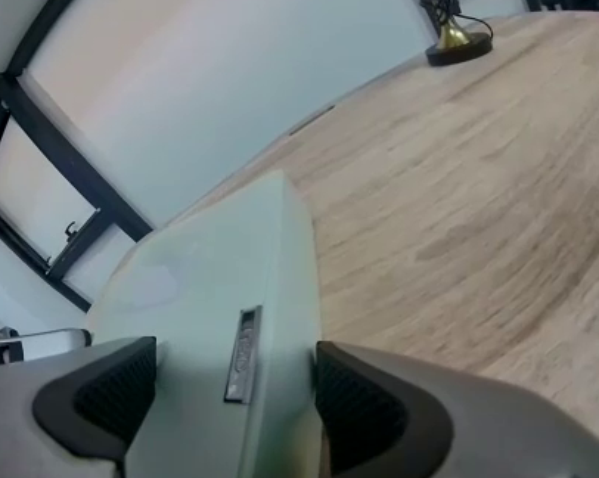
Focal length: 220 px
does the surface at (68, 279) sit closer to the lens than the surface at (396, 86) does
No.

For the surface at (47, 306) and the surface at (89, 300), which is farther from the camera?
The surface at (89, 300).

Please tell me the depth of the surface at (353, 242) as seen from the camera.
16.9 cm.

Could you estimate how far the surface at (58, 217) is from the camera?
76.9 cm.

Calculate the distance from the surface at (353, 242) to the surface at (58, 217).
147.1 cm.

